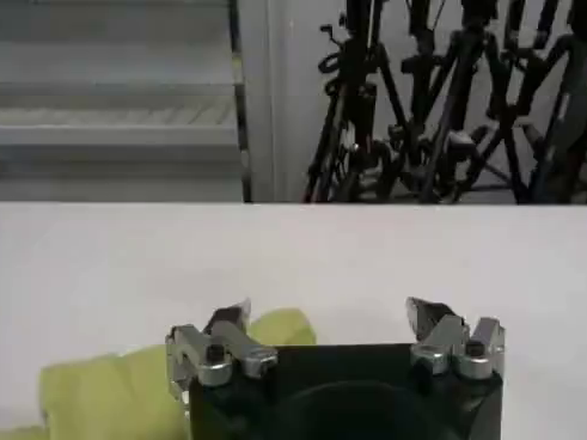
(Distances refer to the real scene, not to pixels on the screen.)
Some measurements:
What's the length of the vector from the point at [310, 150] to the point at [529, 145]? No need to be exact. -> Best guess: 69 cm.
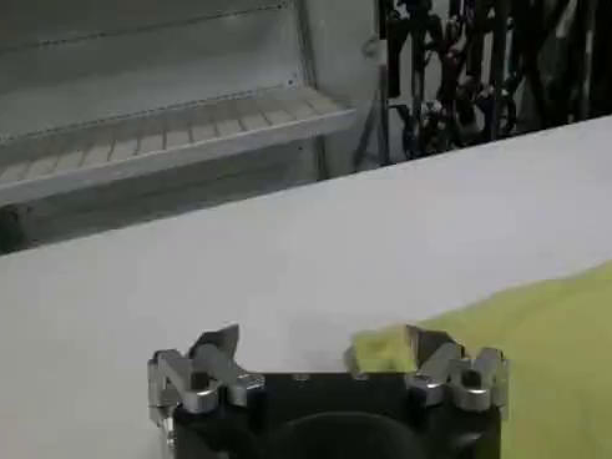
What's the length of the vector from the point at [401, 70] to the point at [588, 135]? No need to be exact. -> Best guess: 67 cm.
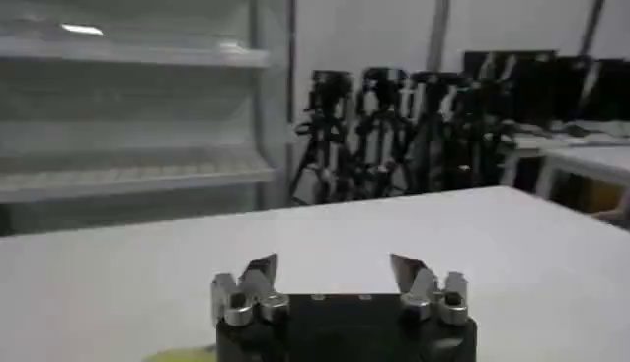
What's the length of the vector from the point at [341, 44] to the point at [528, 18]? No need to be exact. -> Best guess: 130 cm.
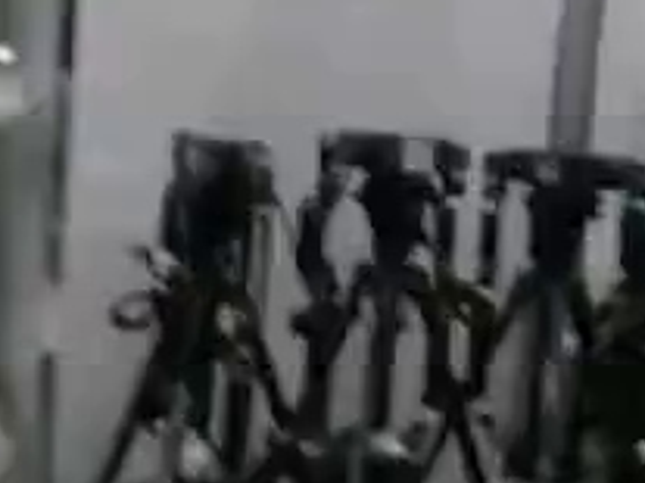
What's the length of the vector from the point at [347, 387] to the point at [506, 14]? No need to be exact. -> Best guess: 84 cm.
